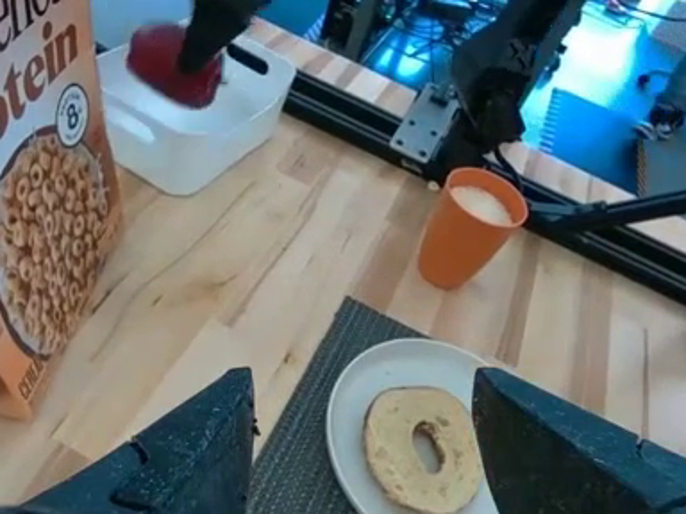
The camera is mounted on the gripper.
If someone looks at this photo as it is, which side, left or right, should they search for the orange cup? right
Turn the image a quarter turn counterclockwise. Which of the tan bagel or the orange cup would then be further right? the tan bagel
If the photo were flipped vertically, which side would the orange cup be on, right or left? right
